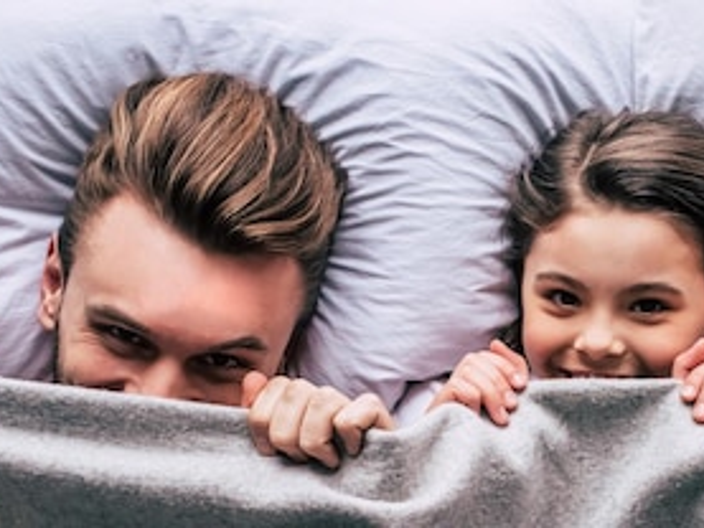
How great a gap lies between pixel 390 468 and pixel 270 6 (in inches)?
15.7

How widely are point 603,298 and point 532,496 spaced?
6.9 inches

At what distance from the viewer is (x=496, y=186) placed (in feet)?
4.34

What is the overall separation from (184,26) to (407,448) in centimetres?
39

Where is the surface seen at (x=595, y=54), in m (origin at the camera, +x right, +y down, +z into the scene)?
(0.18, -0.15, 1.37)

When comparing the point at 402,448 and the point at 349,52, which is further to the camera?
the point at 349,52

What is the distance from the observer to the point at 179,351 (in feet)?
4.04

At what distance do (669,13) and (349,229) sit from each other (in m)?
0.29

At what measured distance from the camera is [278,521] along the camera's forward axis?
1.10m

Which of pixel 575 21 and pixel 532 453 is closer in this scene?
pixel 532 453

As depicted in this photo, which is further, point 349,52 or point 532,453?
point 349,52

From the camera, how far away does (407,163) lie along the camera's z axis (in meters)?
1.32

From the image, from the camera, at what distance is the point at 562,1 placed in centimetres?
138

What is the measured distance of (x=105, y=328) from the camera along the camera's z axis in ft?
4.06

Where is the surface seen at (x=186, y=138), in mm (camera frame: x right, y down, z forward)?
(-109, -84, 1256)

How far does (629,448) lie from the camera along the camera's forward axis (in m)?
1.15

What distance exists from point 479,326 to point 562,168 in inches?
5.0

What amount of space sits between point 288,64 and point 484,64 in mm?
140

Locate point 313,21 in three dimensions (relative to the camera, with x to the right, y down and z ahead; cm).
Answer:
(-3, -18, 136)

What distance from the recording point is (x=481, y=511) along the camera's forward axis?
1.11 meters

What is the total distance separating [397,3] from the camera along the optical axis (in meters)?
1.36
